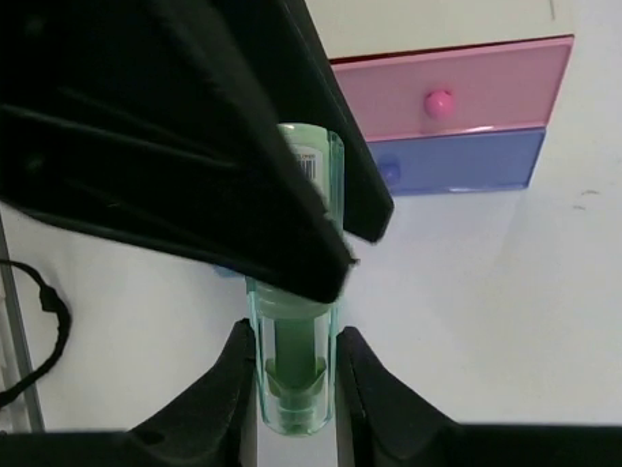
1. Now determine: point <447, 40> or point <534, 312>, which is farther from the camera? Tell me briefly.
Given point <447, 40> and point <534, 312>, the farther one from the lens is point <534, 312>.
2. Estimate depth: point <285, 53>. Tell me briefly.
Measured from the camera, point <285, 53> is 14.0 cm away.
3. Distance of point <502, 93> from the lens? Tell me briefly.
The estimated depth of point <502, 93> from the camera is 34.2 cm.
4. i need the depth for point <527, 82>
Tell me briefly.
In camera coordinates, point <527, 82> has a depth of 33.3 cm.
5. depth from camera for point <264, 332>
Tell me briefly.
The distance between the lens and point <264, 332> is 13.7 cm.
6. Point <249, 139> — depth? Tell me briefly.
The distance between the lens and point <249, 139> is 10.9 cm.
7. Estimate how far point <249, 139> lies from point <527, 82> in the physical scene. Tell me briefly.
The 3D distance between point <527, 82> and point <249, 139> comes to 27.7 cm.
